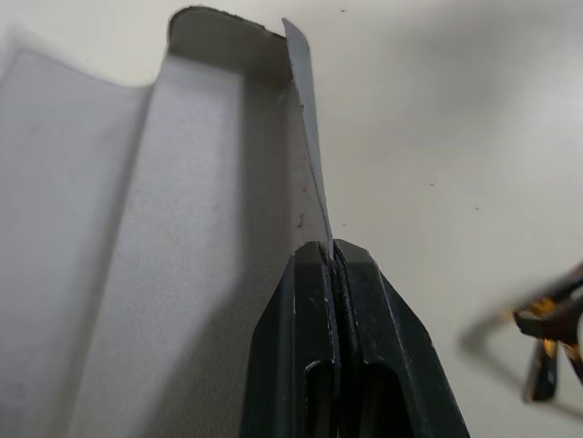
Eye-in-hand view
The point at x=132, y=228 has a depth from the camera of 10 cm.
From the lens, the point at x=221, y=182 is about 12 cm away.
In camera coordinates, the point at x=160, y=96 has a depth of 13 cm.
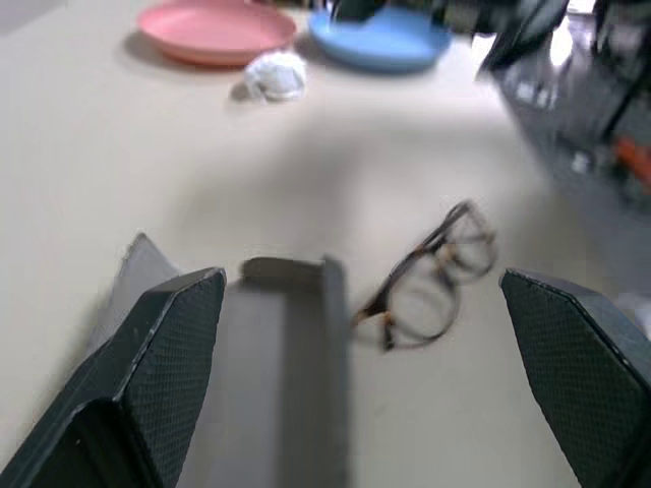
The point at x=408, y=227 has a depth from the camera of 28 cm.
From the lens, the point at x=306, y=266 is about 22 cm away.
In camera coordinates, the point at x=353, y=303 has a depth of 23 cm.
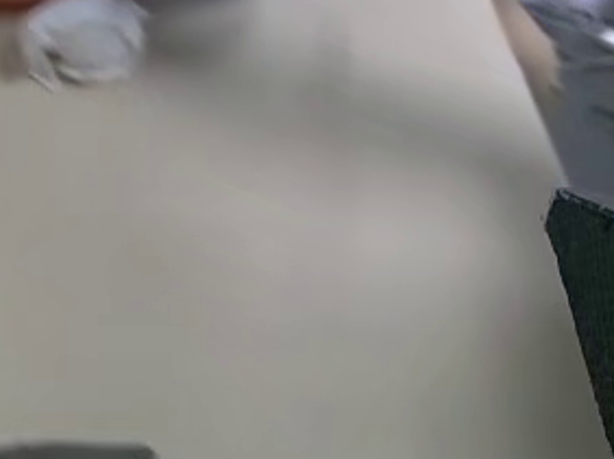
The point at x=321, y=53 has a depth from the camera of 50 cm.
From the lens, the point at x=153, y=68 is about 45 cm away.
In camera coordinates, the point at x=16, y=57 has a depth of 43 cm.
